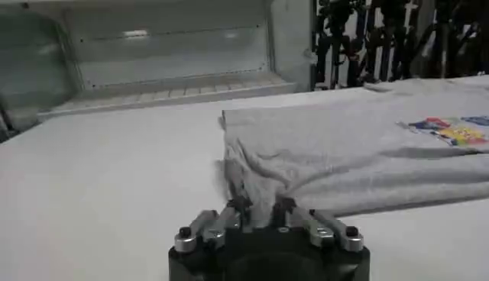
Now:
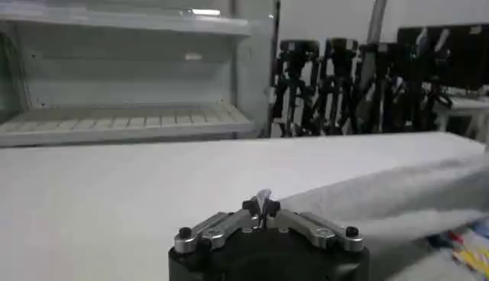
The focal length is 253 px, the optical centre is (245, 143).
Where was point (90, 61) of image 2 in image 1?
[130, 39]
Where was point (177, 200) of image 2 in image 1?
[219, 146]
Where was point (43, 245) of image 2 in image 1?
[95, 184]
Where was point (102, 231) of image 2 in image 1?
[147, 173]
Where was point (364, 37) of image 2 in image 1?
out of view
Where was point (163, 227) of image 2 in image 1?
[205, 167]
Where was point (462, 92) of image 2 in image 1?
out of view
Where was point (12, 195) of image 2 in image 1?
[69, 148]
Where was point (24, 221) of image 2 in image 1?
[79, 166]
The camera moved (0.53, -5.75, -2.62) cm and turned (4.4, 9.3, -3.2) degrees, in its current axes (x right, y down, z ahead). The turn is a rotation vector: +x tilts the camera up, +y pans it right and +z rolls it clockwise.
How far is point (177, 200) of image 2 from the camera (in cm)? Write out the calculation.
In image 1: (219, 146)
Lens distortion: small
With the camera's turn undone = (219, 146) rotated by (-4.4, -9.3, 3.2) degrees = (176, 163)
Disparity in y = 163 − 200 = -37 px
Pixels from centre = 163 − 143 = 20 px
Depth = (focal length × move down − pixels from centre × move ahead) ÷ disparity = (253 × (-5.75) − 20 × (-2.62)) ÷ (-37) = (-1454.75 − (-52.4)) ÷ (-37) = -1402.35 ÷ (-37) = 37.9 cm
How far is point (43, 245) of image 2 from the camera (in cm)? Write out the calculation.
In image 1: (95, 184)
Lens distortion: small
With the camera's turn undone = (95, 184) rotated by (-4.4, -9.3, 3.2) degrees = (27, 200)
Disparity in y = 200 − 245 = -45 px
Pixels from centre = 200 − 143 = 57 px
Depth = (focal length × move down − pixels from centre × move ahead) ÷ disparity = (253 × (-5.75) − 57 × (-2.62)) ÷ (-45) = (-1454.75 − (-149.34)) ÷ (-45) = -1305.41 ÷ (-45) = 29.0 cm
